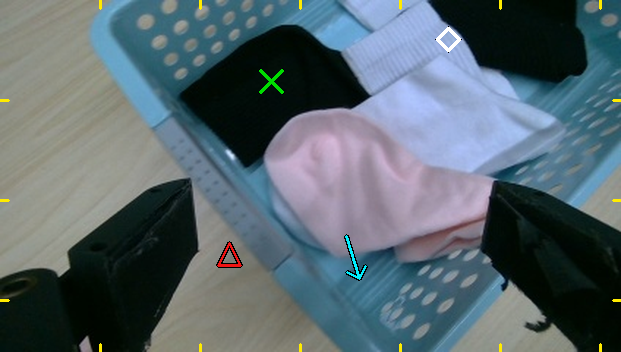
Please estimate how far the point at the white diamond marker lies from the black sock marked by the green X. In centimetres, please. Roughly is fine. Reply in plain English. The segment joining the point at the white diamond marker and the black sock marked by the green X has a length of 12 centimetres.
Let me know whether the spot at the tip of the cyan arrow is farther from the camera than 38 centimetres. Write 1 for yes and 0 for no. 0
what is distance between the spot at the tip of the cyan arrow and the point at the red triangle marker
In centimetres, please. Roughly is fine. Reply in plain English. The vector from the spot at the tip of the cyan arrow to the point at the red triangle marker has a length of 9 centimetres.
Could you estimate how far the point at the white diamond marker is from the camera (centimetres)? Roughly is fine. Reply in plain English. From the viewpoint of this photo, the point at the white diamond marker is 21 centimetres away.
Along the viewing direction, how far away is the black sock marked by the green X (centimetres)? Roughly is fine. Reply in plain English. The black sock marked by the green X is at a depth of 22 centimetres.
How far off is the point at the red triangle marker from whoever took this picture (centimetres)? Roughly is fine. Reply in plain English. Relative to the camera, the point at the red triangle marker sits at a depth of 21 centimetres.
